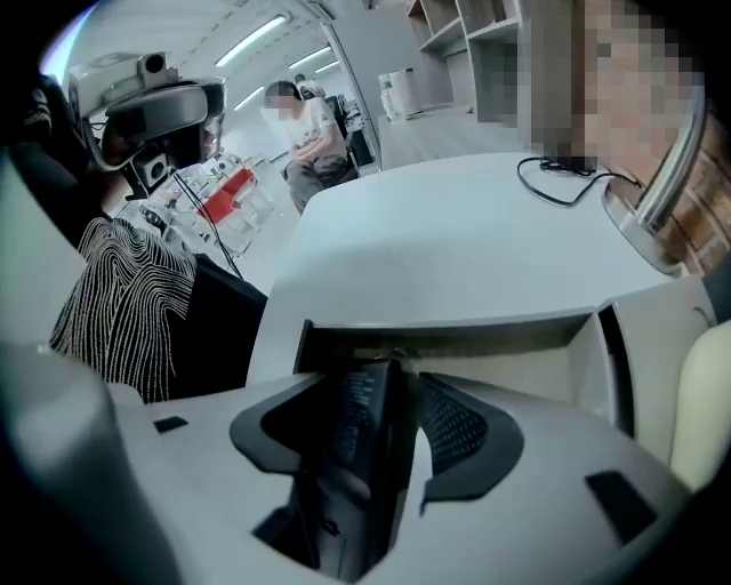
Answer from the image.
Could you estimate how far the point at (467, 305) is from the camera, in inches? Roughly 4.7 in.
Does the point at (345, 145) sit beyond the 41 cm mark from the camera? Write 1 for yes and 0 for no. 1
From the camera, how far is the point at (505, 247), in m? It's 0.129 m away.
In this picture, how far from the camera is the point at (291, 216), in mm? Roughly 2194 mm.
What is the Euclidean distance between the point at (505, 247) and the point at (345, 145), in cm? About 135.4 cm apart.
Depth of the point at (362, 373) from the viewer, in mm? 97 mm.
